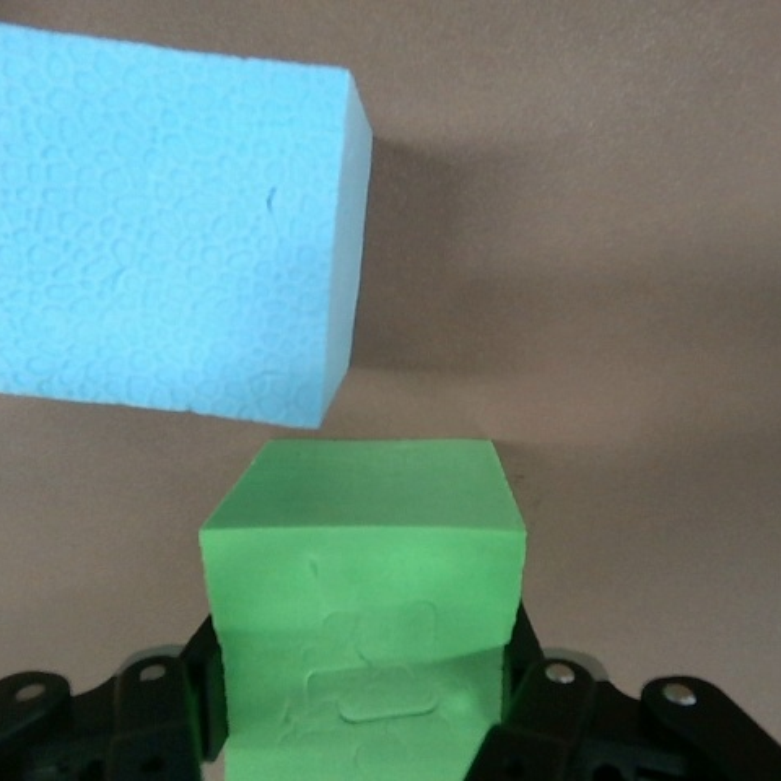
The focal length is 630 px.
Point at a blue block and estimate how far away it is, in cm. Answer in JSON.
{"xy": [173, 196], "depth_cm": 10.1}
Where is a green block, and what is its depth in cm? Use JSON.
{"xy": [365, 560], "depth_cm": 12.1}
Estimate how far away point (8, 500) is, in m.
0.18
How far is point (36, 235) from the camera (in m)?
0.10
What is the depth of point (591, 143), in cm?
15.7
